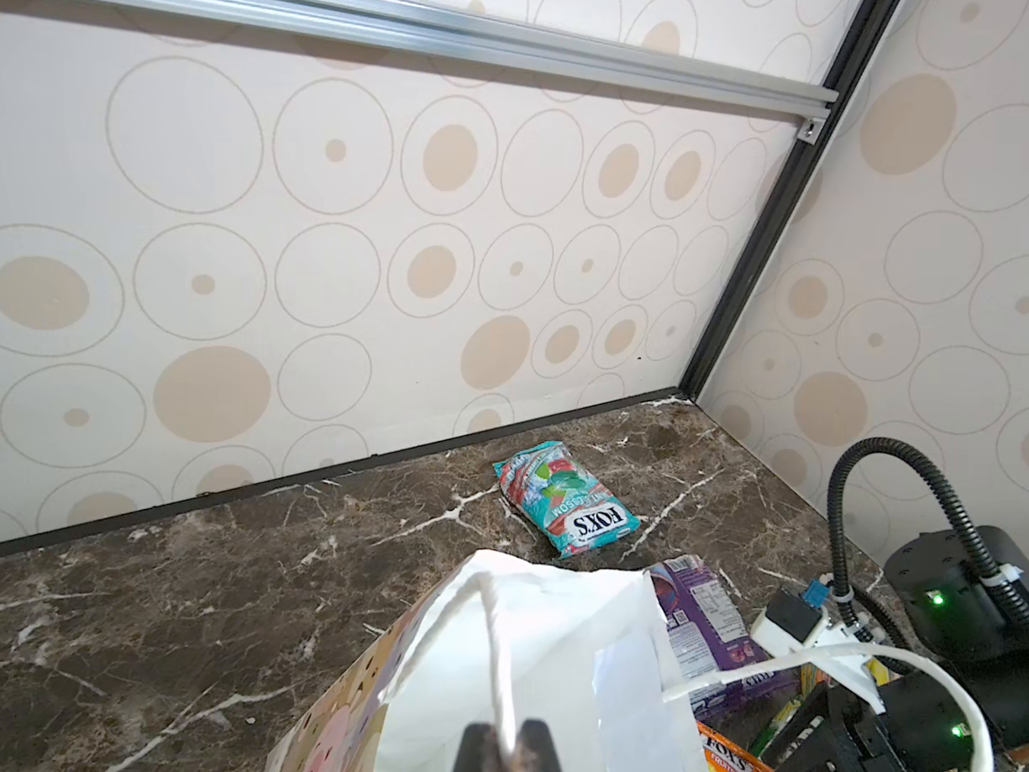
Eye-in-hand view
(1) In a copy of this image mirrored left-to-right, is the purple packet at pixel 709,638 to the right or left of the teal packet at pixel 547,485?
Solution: Left.
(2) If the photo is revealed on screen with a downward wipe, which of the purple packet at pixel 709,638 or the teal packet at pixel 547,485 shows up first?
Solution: The teal packet.
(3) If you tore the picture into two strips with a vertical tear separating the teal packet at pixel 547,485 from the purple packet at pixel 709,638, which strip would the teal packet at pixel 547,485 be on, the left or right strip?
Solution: Left.
